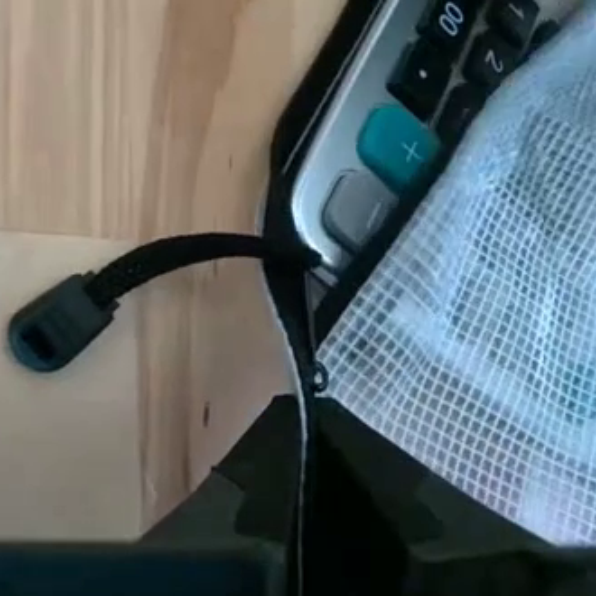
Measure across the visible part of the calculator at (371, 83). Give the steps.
True size ≈ 3.8 cm
Edges: (324, 46), (452, 147)
Size in pixels = √((452 − 324)² + (147 − 46)²) = 163 px
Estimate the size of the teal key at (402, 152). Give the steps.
True size ≈ 1.7 cm
Edges: (367, 122), (422, 169)
Size in pixels = √((422 − 367)² + (169 − 122)²) = 72 px
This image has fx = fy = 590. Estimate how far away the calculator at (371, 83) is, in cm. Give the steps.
Distance from the camera = focal length × true size ÷ size in pixels = 590 × 3.8 ÷ 163 = 13.8 cm
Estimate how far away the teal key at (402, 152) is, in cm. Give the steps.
Distance from the camera = focal length × true size ÷ size in pixels = 590 × 1.7 ÷ 72 = 13.9 cm
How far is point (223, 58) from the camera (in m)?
0.129
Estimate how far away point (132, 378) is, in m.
0.107
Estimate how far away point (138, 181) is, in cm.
11.4
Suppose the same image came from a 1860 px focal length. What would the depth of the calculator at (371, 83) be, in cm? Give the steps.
Distance from the camera = focal length × true size ÷ size in pixels = 1860 × 3.8 ÷ 163 = 43.4 cm
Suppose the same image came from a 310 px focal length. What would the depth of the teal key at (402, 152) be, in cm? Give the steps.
Distance from the camera = focal length × true size ÷ size in pixels = 310 × 1.7 ÷ 72 = 7.3 cm
